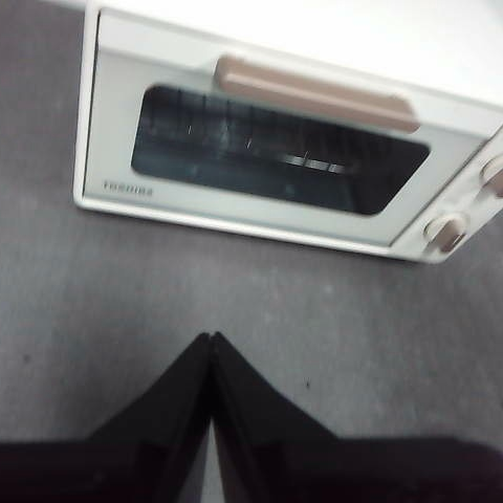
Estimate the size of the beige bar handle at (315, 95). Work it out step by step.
True span ≈ 13.1 cm
Edge pixels: (215, 71), (416, 120)
Span in the image = √((416 − 215)² + (120 − 71)²) = 207 px
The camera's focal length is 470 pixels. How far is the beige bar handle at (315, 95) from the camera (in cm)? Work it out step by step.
Depth = focal length × true span / span in the image = 470 × 13.1 / 207 = 29.7 cm
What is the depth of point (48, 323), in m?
0.360
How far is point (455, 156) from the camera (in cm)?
36.4
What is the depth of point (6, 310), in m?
0.358
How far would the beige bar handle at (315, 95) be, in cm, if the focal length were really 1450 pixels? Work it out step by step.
Depth = focal length × true span / span in the image = 1450 × 13.1 / 207 = 91.8 cm
